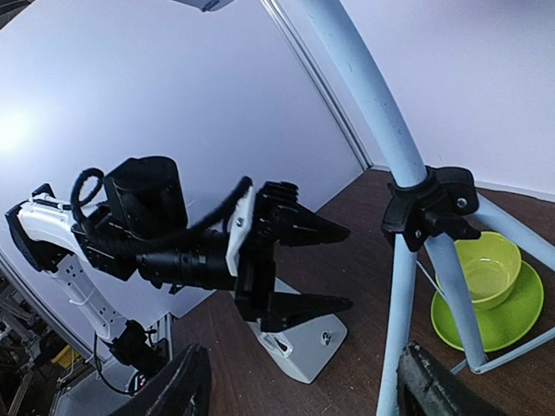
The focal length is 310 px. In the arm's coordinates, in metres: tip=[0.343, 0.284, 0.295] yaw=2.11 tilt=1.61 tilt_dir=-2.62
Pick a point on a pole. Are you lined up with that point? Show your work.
Pole: pixel (366, 94)
Going straight down, the gripper lands: below the image
Error right in the image ≈ 0.065 m
Error up in the image ≈ 0.083 m
Image right, in the arm's axes = (cos(yaw), sin(yaw)) = (cos(2.11), sin(2.11)) = (-0.513, 0.858)
Image up, in the arm's axes = (-sin(yaw), cos(yaw)) = (-0.858, -0.513)
Move = error right * image right + error up * image up = 0.065 * (-0.513, 0.858) + 0.083 * (-0.858, -0.513) = (-0.105, 0.013) m
New position = tip + move = (0.343, 0.284) + (-0.105, 0.013) = (0.238, 0.297) m
Length of the move = sqrt((-0.105)^2 + 0.013^2) = 0.106 m
Lined up (within 0.02 m)? 0.106 >= 0.02, so no
